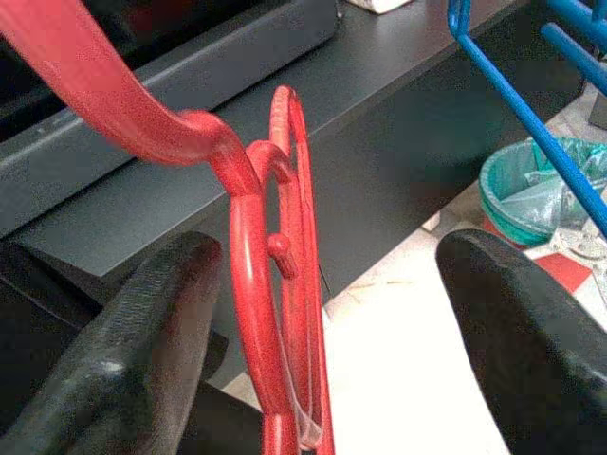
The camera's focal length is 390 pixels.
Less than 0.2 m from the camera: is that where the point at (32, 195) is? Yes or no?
no
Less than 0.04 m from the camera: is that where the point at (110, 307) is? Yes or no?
no
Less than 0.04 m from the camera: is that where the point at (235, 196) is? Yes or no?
no
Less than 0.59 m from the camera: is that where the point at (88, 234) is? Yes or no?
yes
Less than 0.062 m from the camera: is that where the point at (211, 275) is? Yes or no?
no
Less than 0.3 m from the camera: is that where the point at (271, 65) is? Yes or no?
no
